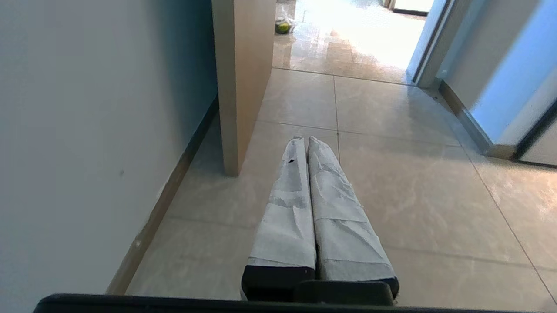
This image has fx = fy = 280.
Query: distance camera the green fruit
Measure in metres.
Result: Roughly 2.305 m
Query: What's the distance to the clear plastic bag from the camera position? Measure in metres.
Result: Roughly 2.294 m
